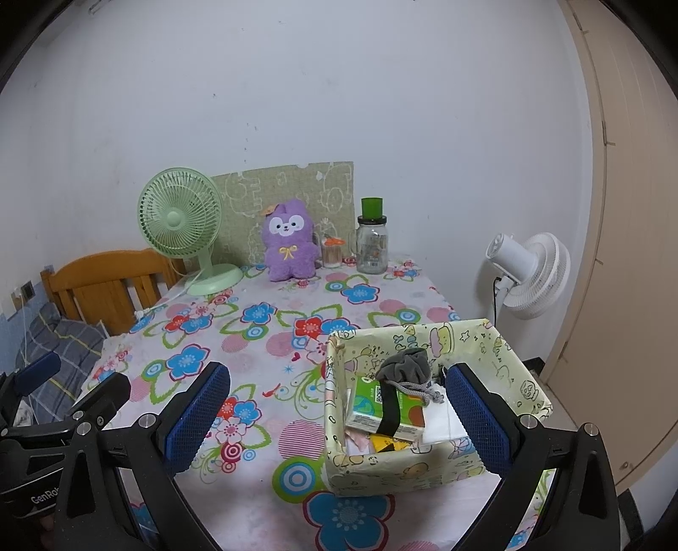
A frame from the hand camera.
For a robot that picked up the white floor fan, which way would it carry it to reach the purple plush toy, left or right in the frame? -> left
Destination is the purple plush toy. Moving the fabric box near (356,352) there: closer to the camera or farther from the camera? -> farther
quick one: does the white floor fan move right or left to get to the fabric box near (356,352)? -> left
